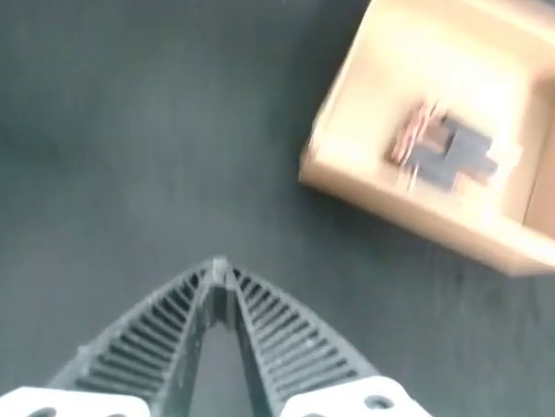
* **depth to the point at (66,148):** 249 millimetres
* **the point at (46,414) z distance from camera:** 72 millimetres
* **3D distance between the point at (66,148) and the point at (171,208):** 72 millimetres
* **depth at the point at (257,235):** 243 millimetres
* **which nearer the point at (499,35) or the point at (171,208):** the point at (171,208)
